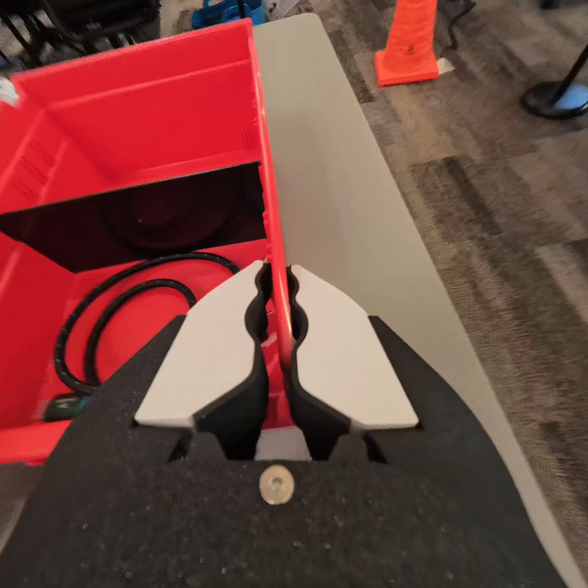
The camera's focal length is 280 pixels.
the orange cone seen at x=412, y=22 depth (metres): 1.31
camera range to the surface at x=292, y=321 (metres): 0.11
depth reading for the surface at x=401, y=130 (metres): 1.32
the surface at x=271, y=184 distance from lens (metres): 0.14
